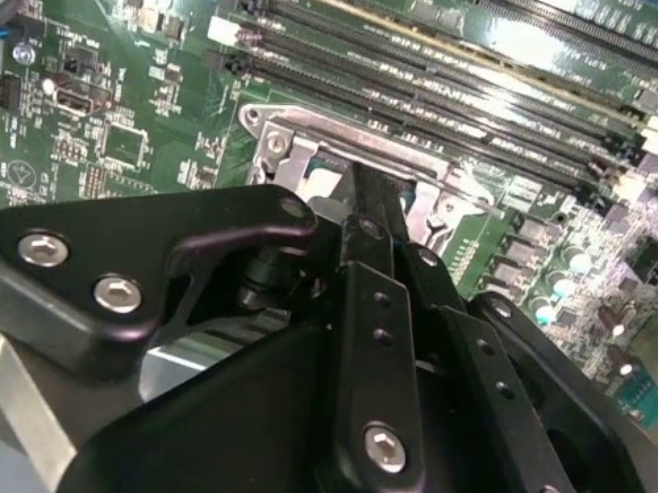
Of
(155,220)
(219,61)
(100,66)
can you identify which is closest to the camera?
(155,220)

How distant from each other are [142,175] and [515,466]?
7.25 inches

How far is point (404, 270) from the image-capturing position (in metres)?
0.124

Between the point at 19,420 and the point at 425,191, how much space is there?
0.158m

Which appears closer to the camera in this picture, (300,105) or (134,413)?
(134,413)

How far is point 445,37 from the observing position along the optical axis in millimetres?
178

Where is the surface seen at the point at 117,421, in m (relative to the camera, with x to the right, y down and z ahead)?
(-0.025, 0.021, 0.063)

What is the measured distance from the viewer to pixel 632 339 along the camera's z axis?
0.230 m

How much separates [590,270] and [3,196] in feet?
0.830

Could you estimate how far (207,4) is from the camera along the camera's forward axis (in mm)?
180

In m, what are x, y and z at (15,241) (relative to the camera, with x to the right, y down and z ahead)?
(-0.044, -0.001, 0.072)

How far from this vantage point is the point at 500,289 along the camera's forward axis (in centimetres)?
21.7

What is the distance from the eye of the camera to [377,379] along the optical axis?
0.077 metres

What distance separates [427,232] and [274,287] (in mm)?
110

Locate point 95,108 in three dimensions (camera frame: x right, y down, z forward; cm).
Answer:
(-8.8, -5.2, 19.4)

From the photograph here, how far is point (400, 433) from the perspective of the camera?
0.229ft

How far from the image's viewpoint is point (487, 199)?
20.5 centimetres

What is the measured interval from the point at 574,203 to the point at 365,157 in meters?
0.085

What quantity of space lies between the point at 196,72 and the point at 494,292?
13.3cm

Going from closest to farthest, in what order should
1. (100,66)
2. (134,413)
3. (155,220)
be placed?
1. (134,413)
2. (155,220)
3. (100,66)

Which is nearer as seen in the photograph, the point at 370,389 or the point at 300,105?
the point at 370,389

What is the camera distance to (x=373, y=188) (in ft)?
0.493

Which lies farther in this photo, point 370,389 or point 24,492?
point 24,492
